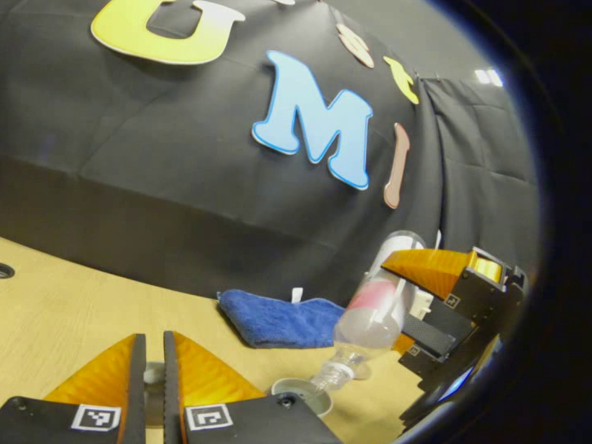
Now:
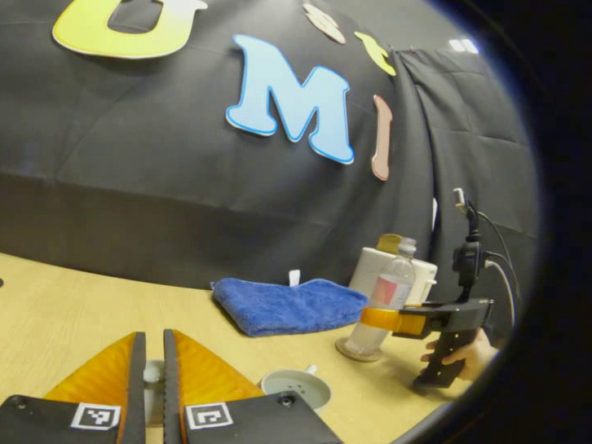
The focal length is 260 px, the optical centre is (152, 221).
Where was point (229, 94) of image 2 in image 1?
[257, 109]
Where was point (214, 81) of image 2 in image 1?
[244, 94]
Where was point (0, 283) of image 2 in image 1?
[11, 272]
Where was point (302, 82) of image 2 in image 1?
[328, 104]
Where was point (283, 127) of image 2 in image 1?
[305, 147]
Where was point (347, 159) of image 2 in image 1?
[362, 185]
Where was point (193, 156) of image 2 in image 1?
[216, 166]
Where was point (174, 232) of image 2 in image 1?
[188, 239]
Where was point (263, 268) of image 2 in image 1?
[269, 283]
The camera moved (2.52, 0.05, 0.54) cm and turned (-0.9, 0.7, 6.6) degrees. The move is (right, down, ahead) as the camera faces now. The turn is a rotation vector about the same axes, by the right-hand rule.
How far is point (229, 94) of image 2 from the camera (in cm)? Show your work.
In image 1: (257, 109)
Lens distortion: too large to triangulate
Depth ≈ 48.9 cm
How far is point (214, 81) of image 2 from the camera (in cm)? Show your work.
In image 1: (244, 94)
Lens distortion: too large to triangulate
Depth ≈ 48.2 cm
